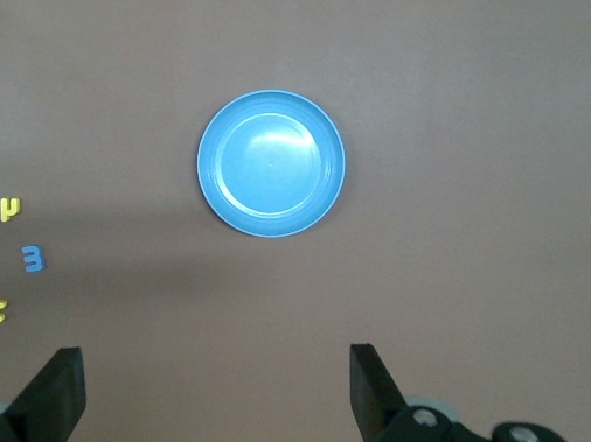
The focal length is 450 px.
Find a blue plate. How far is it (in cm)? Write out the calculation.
Location: (270, 149)
Endpoints: (219, 215), (323, 111)
Apparent size = sqrt((323 - 219)^2 + (215 - 111)^2) = 147 px
Real size: about 19.6 cm
Depth = focal length * real size / apparent size = 450 * 19.6 / 147 = 60.0 cm
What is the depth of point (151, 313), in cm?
64.2
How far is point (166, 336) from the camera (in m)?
0.645
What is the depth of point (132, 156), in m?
0.626
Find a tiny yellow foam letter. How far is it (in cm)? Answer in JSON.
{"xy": [9, 205], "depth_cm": 62.8}
